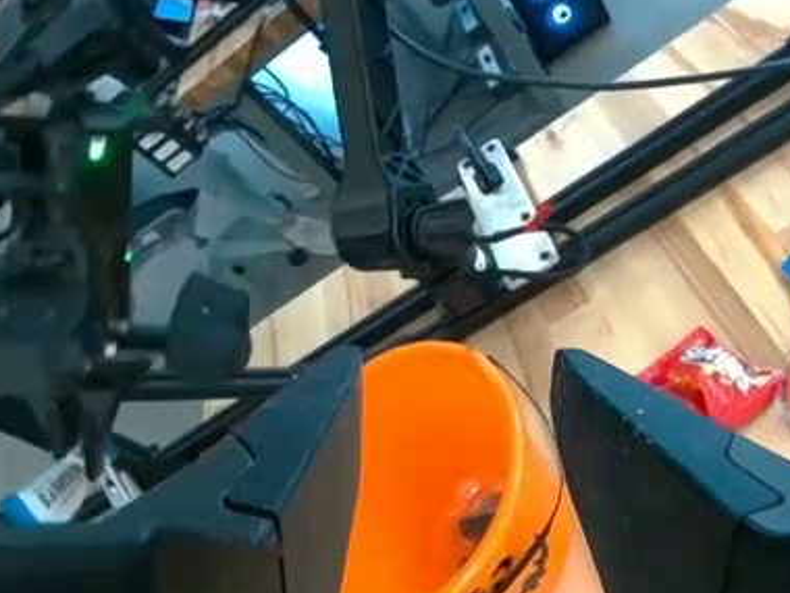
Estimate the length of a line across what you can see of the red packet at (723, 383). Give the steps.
Actual size ~ 6.7 cm
Opposite edges: (669, 352), (766, 408)
Size in the image = sqrt((766 - 669)**2 + (408 - 352)**2) = 112 px
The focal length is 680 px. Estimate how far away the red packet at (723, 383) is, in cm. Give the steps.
Distance from the camera = focal length * actual size / size in the image = 680 * 6.7 / 112 = 40.7 cm
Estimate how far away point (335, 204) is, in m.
0.518
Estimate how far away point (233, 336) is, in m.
0.377
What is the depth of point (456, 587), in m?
0.325
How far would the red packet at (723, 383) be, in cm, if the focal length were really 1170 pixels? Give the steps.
Distance from the camera = focal length * actual size / size in the image = 1170 * 6.7 / 112 = 70.0 cm
